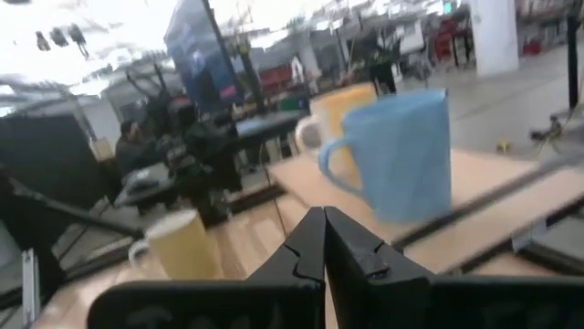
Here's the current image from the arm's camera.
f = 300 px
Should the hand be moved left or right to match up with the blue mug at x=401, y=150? right
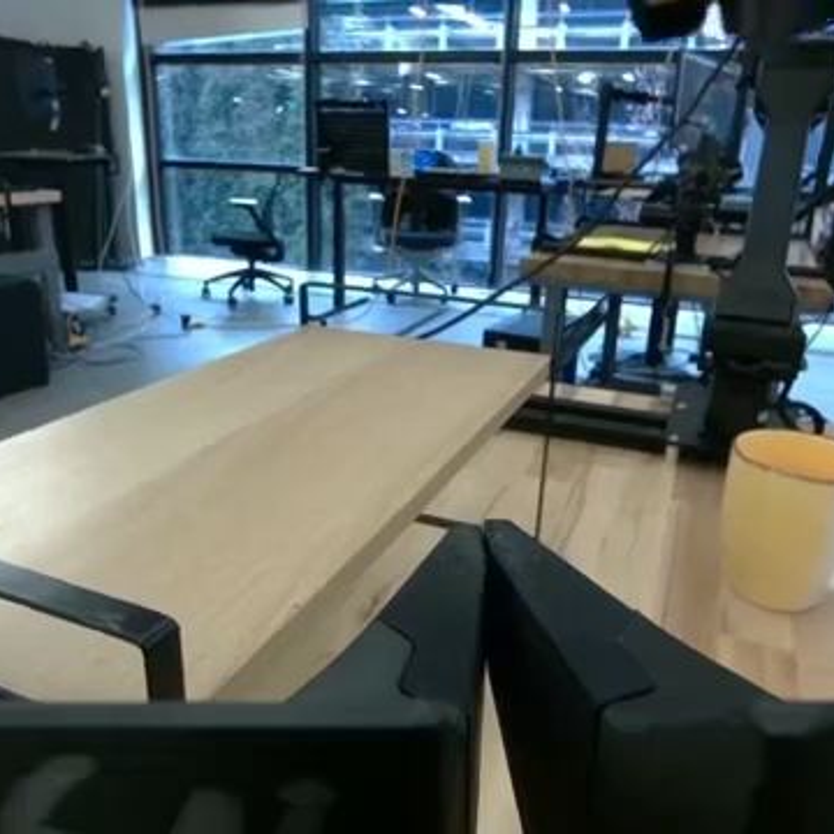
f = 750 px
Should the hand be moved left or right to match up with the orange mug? right
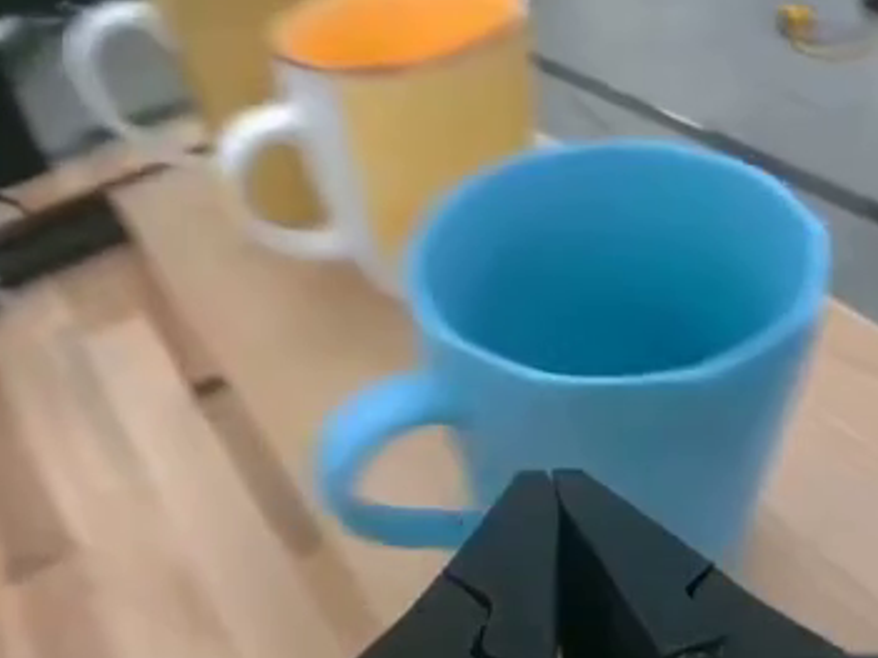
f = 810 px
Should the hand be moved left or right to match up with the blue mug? right
